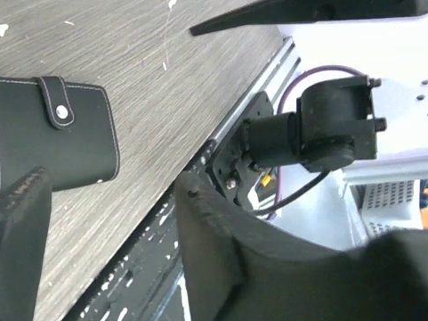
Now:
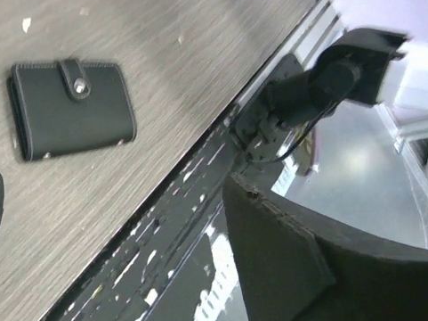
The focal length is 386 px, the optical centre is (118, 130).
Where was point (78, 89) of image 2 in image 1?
[61, 114]
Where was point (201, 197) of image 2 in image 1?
[175, 243]
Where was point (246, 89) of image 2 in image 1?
[221, 126]
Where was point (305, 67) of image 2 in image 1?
[273, 105]
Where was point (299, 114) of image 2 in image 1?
[272, 155]
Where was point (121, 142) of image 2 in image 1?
[100, 181]
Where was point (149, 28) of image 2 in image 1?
[135, 50]
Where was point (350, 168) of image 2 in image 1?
[304, 208]
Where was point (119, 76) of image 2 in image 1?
[105, 101]
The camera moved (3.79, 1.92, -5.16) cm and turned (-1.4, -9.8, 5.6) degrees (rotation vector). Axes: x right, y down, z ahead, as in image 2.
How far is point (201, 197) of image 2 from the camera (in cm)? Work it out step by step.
Match in image 1: (175, 243)
Lens distortion: small
Without the rotation = (175, 243) rotated by (1.4, 9.8, -5.6) degrees = (255, 228)
Disparity in x = 255 − 201 = 54 px
Pixels from centre = 255 − 118 = 137 px
Depth = (focal length × move right − pixels from centre × move ahead) ÷ disparity = (386 × 3.79 − 137 × (-5.16)) ÷ 54 = (1462.94 − (-706.92)) ÷ 54 = 2169.86 ÷ 54 = 40.2 cm
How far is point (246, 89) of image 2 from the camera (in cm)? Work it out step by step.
Match in image 1: (221, 126)
Lens distortion: small
Without the rotation = (221, 126) rotated by (1.4, 9.8, -5.6) degrees = (294, 102)
Disparity in x = 294 − 246 = 48 px
Pixels from centre = 294 − 118 = 176 px
Depth = (focal length × move right − pixels from centre × move ahead) ÷ disparity = (386 × 3.79 − 176 × (-5.16)) ÷ 48 = (1462.94 − (-908.16)) ÷ 48 = 2371.1 ÷ 48 = 49.4 cm
